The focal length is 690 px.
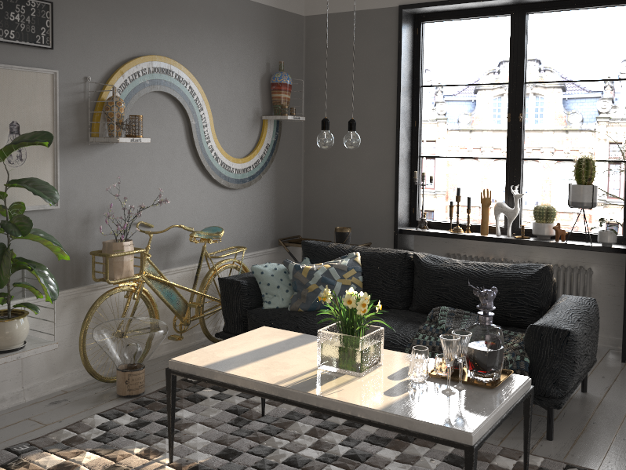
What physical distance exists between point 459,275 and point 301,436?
1.44 meters

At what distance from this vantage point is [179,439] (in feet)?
11.6

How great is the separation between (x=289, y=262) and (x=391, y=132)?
1684mm

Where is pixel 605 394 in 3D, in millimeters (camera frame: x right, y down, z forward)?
(1771, 962, 4258)

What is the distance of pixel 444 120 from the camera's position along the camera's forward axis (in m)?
37.9

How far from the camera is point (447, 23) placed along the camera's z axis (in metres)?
37.2

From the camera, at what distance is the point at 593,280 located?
5.24 m

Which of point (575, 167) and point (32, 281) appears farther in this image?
point (575, 167)

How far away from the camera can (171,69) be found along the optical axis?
15.5ft

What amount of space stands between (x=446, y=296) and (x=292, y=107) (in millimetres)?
2145

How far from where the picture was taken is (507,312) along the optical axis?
164 inches

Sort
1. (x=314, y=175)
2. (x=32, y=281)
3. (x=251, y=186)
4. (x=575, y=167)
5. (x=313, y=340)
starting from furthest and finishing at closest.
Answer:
(x=314, y=175), (x=251, y=186), (x=575, y=167), (x=32, y=281), (x=313, y=340)

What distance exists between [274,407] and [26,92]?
7.34 ft

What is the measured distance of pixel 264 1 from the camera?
557 centimetres

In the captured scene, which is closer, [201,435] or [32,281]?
[201,435]

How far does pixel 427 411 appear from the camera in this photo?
8.58ft

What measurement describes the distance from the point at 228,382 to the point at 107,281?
4.86 feet

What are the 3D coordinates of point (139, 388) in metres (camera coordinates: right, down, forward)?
(-1.01, 0.89, 4.13)

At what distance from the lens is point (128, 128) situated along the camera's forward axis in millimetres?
4173

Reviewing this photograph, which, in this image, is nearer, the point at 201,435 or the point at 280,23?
the point at 201,435

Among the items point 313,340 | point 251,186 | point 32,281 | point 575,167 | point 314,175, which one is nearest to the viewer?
point 313,340

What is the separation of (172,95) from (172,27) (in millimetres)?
476

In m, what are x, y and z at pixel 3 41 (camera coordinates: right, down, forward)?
(-1.66, -1.04, 3.69)
